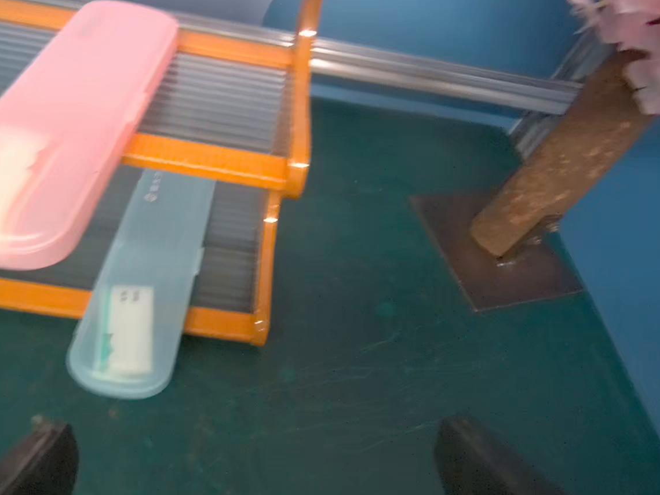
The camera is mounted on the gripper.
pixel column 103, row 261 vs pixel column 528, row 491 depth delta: 26.2 cm
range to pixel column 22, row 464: 6.6 cm
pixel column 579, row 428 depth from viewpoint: 41.7 cm
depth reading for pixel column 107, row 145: 20.4 cm
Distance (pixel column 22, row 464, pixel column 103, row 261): 31.8 cm
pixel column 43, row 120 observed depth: 20.0 cm
